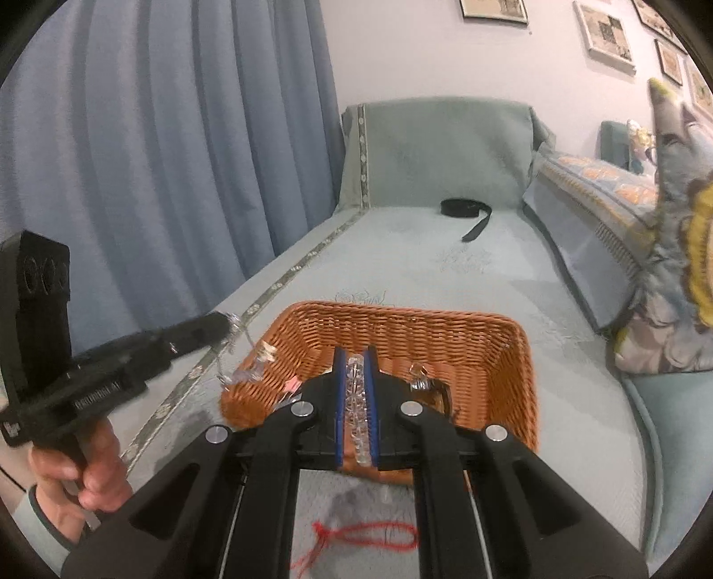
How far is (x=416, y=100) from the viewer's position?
86.8cm

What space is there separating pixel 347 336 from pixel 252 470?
295 millimetres

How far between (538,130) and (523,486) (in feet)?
3.900

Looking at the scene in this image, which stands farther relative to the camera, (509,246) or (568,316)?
(509,246)

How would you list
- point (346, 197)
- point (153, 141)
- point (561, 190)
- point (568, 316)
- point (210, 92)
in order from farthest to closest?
point (346, 197)
point (561, 190)
point (210, 92)
point (153, 141)
point (568, 316)

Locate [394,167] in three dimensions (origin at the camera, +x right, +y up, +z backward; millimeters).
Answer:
(153, 472, -983)

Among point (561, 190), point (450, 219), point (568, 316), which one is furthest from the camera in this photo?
point (450, 219)

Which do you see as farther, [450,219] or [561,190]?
[450,219]

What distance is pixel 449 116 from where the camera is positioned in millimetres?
840

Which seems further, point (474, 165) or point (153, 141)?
point (474, 165)

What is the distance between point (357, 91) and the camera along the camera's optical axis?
1010 millimetres

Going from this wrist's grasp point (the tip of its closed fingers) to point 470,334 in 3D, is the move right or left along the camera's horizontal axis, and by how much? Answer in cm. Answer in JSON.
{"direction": "right", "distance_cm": 13.0}

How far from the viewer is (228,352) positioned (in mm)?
389

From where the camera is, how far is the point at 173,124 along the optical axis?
0.434 metres

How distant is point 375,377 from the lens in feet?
0.316

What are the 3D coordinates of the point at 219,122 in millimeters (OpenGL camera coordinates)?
(-351, 434, -553)

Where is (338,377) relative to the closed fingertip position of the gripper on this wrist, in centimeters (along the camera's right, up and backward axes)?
(-0.7, 0.6, 3.6)

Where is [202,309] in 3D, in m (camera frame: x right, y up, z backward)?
(-0.374, -0.048, -0.602)

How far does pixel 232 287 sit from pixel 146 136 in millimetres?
451

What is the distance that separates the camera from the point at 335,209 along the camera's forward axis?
3.847 ft

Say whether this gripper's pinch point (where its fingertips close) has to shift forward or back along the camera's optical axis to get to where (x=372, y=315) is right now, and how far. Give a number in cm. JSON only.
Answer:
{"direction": "forward", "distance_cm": 19.8}

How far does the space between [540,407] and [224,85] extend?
2.962 ft

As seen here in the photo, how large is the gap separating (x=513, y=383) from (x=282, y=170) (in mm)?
810

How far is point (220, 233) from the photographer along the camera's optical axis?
61.9cm

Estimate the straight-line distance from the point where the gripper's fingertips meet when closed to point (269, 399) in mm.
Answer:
197

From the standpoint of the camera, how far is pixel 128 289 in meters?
0.412

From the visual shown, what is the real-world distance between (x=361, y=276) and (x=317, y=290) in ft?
0.300
